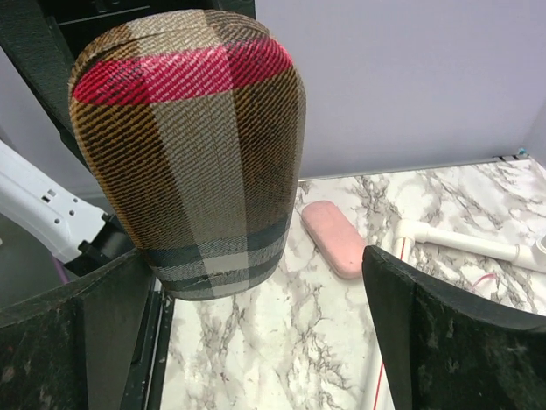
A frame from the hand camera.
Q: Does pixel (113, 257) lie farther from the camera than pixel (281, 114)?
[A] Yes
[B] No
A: [A] Yes
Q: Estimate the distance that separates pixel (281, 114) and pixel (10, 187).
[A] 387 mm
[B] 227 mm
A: [A] 387 mm
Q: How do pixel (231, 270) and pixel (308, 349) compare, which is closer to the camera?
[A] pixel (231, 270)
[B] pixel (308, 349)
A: [A] pixel (231, 270)
